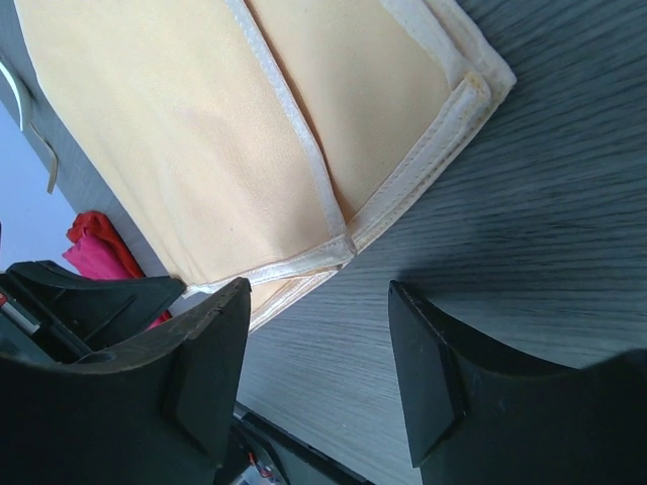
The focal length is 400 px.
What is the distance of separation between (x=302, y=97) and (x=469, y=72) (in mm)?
57

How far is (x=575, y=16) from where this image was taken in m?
0.07

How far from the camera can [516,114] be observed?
9.0 centimetres

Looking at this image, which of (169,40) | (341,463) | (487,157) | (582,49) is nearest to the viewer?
(582,49)

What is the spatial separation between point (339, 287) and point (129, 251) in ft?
1.29

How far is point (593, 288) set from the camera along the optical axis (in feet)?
0.32

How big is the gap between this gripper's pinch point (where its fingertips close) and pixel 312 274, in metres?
0.03

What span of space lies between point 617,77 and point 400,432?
0.638ft

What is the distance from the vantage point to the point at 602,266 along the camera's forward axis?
0.305 ft

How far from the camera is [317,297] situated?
0.20 meters

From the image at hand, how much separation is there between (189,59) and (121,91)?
78 millimetres

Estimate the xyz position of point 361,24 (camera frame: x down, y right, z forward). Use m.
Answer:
(-0.057, 0.009, 0.103)

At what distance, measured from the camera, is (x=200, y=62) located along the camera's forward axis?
0.509 feet

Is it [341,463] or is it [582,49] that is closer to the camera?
[582,49]

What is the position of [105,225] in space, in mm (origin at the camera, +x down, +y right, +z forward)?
(-20, -268, 481)

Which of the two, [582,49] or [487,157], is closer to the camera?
[582,49]

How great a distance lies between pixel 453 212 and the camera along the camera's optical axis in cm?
11.6

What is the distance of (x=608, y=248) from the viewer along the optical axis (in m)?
0.09

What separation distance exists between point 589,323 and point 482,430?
6.1 centimetres

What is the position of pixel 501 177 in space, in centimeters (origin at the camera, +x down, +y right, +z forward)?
(-1.6, 4.5, 10.0)

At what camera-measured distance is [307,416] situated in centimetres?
31.6

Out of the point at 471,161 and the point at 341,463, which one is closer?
the point at 471,161

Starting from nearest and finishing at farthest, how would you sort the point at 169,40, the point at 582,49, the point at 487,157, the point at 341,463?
the point at 582,49, the point at 487,157, the point at 169,40, the point at 341,463

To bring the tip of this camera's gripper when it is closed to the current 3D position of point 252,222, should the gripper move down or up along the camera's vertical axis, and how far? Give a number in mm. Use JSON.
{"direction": "up", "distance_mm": 27}

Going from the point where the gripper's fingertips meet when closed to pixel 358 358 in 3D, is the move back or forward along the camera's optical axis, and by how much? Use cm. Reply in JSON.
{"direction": "forward", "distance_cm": 5.5}

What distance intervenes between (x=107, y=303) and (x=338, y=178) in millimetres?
252

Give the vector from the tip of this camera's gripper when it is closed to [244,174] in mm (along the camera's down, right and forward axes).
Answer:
(-47, -32, 23)
